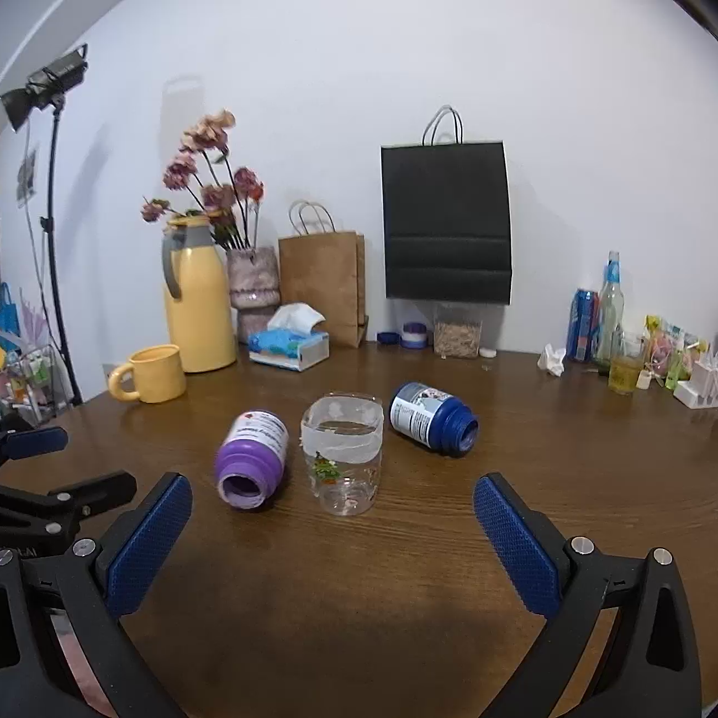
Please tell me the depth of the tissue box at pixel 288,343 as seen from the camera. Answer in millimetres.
around 627 millimetres
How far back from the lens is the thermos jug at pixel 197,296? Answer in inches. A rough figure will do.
around 23 inches
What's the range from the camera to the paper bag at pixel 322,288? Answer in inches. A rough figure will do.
around 30 inches
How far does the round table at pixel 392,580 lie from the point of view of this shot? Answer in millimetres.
around 213 millimetres
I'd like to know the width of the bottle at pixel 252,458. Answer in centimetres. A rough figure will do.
around 6 centimetres
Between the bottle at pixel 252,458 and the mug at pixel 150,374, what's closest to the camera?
the bottle
